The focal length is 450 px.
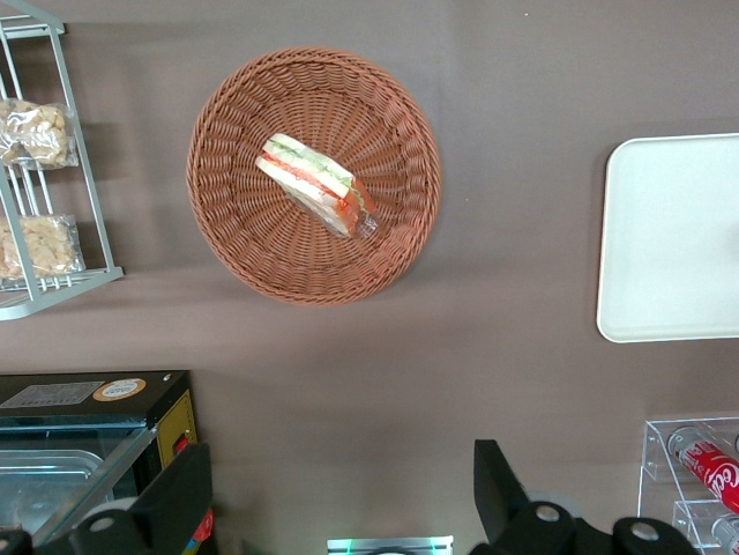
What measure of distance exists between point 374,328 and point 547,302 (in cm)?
23.7

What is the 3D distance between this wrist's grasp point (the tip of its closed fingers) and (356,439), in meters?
0.528

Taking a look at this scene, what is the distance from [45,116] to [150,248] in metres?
0.189

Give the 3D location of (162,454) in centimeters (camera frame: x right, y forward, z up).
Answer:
(-26.2, 55.4, -21.2)

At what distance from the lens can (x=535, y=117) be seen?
1.793 feet

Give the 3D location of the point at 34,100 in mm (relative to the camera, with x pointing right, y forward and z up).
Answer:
(-422, 555, 229)

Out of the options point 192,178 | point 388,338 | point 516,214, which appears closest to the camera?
point 192,178

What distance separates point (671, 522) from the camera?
0.677 metres

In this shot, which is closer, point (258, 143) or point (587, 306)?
point (258, 143)

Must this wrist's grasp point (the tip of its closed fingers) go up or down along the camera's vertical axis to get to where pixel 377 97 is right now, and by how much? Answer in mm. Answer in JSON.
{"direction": "up", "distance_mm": 269}

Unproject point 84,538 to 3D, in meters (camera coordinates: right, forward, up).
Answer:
(-0.062, 0.096, -0.055)

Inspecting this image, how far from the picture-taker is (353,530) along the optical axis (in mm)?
699

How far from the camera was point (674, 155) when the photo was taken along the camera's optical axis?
549 millimetres

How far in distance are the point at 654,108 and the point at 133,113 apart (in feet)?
2.109

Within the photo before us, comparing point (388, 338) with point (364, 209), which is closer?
point (364, 209)

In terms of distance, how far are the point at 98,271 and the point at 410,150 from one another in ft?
1.464

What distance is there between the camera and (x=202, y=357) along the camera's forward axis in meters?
0.637

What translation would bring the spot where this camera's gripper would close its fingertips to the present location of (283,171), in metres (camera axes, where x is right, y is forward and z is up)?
(-0.088, 0.335, 0.178)

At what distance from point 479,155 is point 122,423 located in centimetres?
53.7

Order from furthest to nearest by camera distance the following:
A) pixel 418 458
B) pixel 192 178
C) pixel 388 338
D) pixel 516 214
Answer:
1. pixel 418 458
2. pixel 388 338
3. pixel 516 214
4. pixel 192 178

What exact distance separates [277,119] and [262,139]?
0.099ft

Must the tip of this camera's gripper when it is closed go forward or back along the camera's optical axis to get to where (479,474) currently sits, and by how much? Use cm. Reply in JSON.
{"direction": "back", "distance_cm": 2.9}

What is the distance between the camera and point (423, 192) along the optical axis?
1.730ft

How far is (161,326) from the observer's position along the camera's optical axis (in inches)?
24.69

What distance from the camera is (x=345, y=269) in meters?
0.580

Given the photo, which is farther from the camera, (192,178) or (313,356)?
(313,356)

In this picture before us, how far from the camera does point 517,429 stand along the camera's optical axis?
0.649 metres
